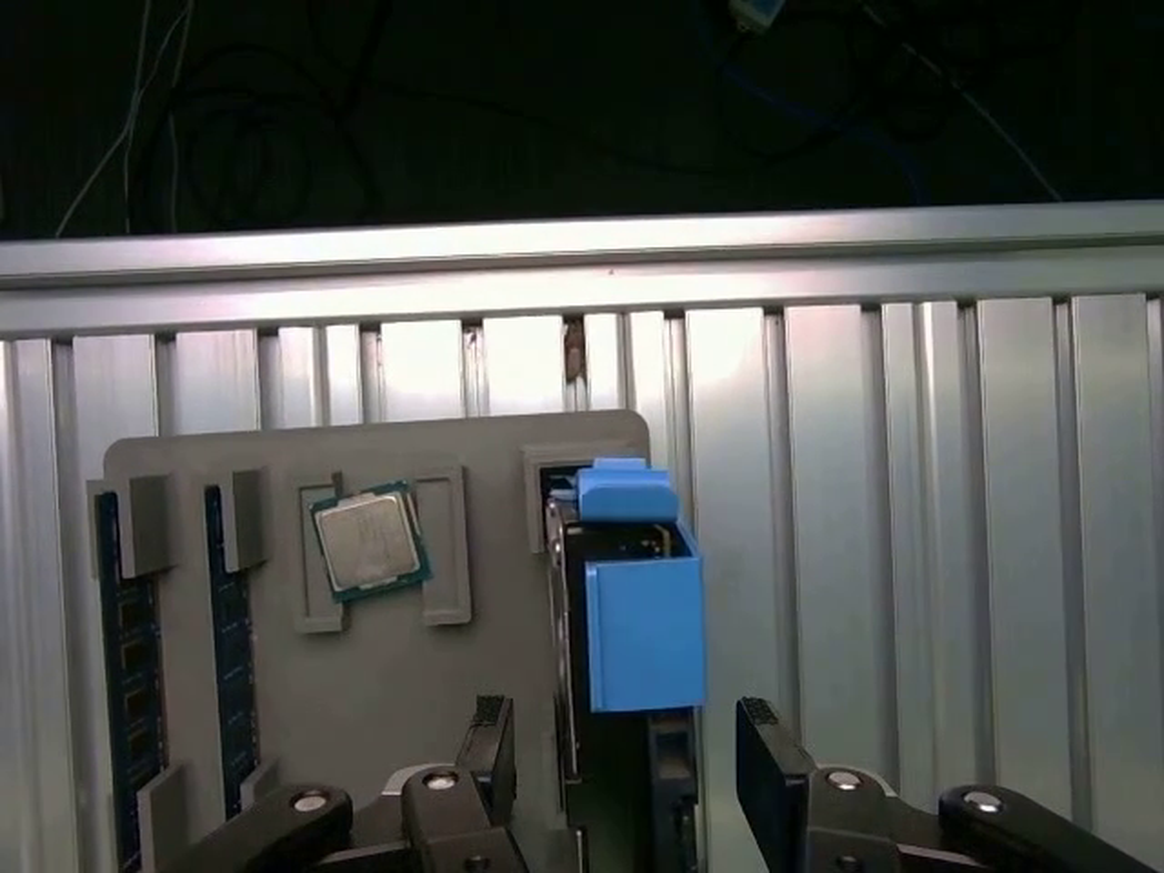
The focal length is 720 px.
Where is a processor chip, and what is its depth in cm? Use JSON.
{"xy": [370, 531], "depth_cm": 26.1}
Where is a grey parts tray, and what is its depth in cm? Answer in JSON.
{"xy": [370, 682], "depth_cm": 27.3}
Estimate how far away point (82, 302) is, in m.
0.276
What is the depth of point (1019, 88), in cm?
111.8
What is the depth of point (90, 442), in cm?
27.7
